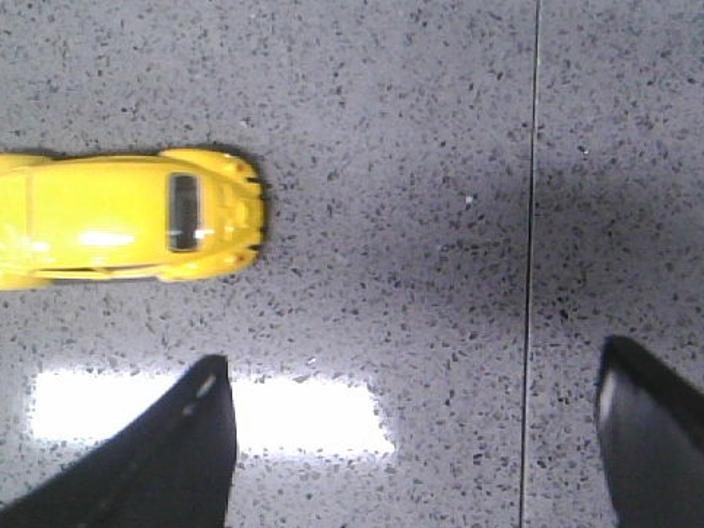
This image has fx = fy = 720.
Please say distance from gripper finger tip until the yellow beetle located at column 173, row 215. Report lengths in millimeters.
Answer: about 155 millimeters
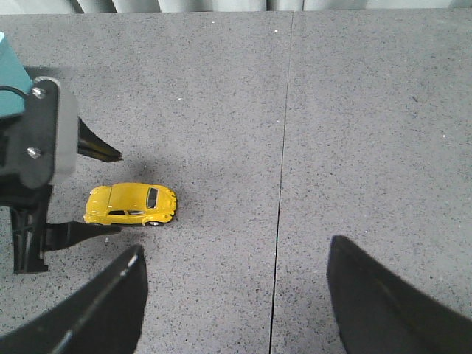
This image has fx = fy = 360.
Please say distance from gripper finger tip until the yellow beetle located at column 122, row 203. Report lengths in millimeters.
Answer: about 316 millimeters
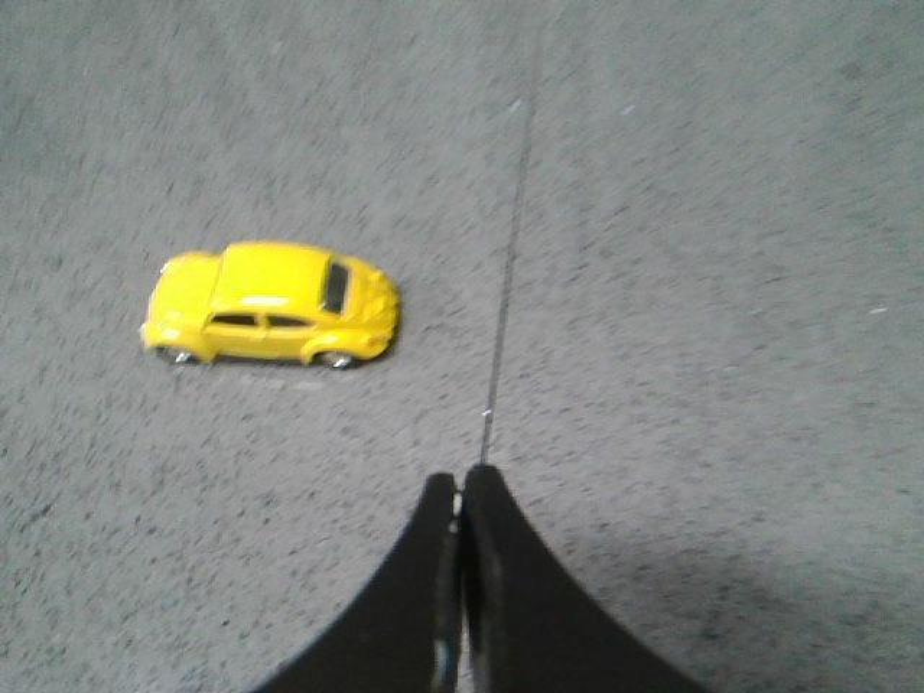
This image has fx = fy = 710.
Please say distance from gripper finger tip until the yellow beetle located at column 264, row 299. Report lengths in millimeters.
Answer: about 190 millimeters
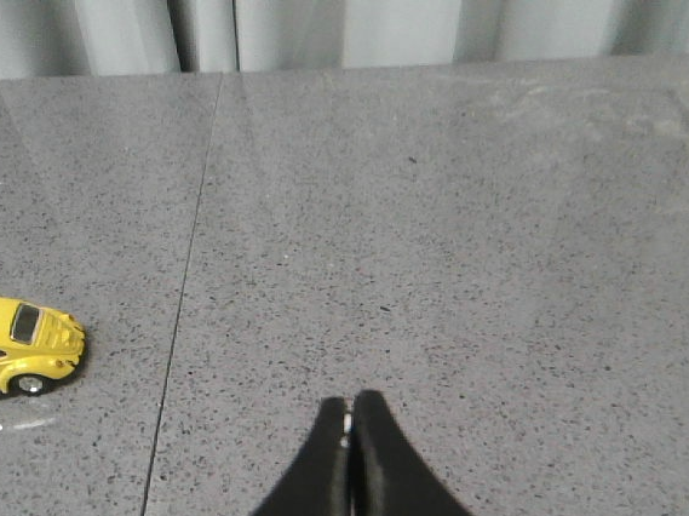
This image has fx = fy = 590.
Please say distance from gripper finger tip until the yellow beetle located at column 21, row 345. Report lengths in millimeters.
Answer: about 249 millimeters
